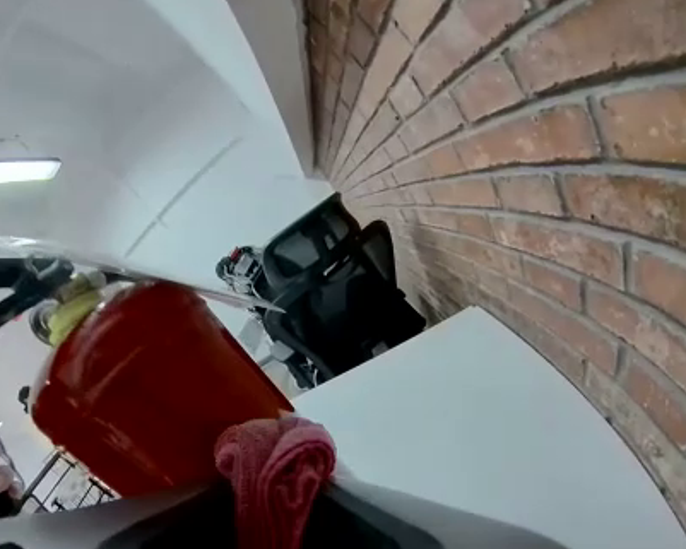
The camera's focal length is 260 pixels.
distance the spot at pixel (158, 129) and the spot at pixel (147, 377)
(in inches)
120.8 in.
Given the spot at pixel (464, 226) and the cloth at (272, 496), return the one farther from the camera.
The spot at pixel (464, 226).
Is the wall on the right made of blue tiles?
No, it's brick.
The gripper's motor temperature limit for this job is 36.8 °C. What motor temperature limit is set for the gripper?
36.8 °C
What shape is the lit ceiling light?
The ceiling light is a long rectangle.
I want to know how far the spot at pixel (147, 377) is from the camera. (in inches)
3.3 in.
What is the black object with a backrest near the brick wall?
An office chair.
